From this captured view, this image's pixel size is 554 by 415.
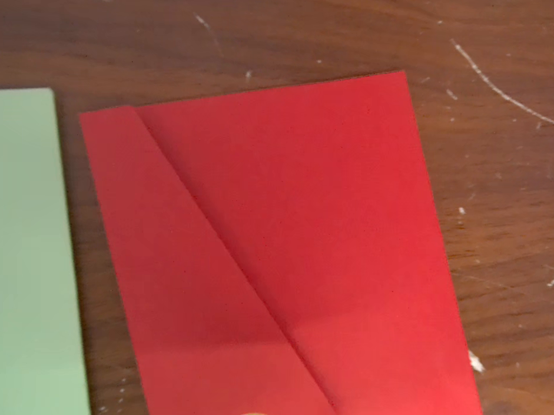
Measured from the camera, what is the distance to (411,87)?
14.8cm

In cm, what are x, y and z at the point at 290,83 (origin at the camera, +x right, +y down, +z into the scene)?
(0.6, -3.9, 14.6)

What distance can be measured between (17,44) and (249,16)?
0.224ft

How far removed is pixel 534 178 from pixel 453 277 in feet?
0.171

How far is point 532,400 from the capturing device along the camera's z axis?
131 mm

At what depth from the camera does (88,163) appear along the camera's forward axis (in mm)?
140

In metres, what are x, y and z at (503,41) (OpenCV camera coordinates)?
(0.091, -0.062, 0.152)

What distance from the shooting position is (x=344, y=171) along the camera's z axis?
14.0 cm

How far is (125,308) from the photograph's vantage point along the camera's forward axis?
0.132m

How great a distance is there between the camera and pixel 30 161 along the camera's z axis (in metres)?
0.139

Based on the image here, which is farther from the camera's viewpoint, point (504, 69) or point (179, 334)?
point (504, 69)

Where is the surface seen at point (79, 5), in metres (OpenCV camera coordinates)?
(-0.057, -0.056, 0.147)

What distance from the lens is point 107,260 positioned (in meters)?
0.136

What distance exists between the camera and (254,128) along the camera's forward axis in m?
0.142

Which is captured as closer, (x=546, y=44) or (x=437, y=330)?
(x=437, y=330)

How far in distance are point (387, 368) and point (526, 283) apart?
0.065 metres

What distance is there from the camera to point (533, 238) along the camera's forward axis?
141 millimetres

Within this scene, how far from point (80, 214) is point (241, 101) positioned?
0.059 metres

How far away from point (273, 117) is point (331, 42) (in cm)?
3.4

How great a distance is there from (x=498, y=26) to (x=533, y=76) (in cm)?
2.3
